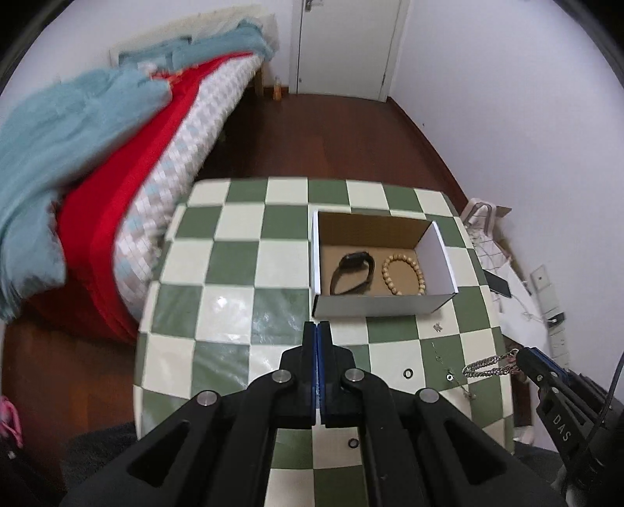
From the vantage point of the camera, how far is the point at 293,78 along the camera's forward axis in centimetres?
168.4

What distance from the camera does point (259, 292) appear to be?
1.062 ft

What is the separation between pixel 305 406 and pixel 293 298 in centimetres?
25.7

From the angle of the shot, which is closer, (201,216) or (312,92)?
(201,216)

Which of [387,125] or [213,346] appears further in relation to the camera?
[387,125]

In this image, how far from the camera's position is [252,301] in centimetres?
31.6

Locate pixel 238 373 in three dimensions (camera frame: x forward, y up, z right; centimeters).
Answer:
(26.4, -13.4, -9.3)

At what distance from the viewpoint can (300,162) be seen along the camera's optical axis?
1206 mm

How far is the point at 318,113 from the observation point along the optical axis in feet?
5.192

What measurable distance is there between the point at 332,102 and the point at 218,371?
7.107 feet

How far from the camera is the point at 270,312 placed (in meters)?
0.310

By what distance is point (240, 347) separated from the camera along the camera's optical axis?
0.923 ft

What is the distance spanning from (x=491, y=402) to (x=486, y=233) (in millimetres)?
749

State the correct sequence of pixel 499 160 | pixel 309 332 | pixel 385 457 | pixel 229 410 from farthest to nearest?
pixel 499 160
pixel 309 332
pixel 229 410
pixel 385 457

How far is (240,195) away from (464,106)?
1330 millimetres

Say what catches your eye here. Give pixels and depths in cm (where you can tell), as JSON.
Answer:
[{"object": "black watch", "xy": [351, 273], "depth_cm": 34.8}, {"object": "wooden bead bracelet", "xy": [403, 275]}, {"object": "open cardboard box", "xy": [382, 306], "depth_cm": 28.4}, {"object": "silver chain bracelet", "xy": [487, 367]}, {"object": "small metal charm", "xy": [438, 327], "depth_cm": 31.4}]

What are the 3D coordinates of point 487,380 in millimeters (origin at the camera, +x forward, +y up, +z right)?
(268, -181, 271)

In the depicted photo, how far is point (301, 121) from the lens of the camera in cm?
148.3
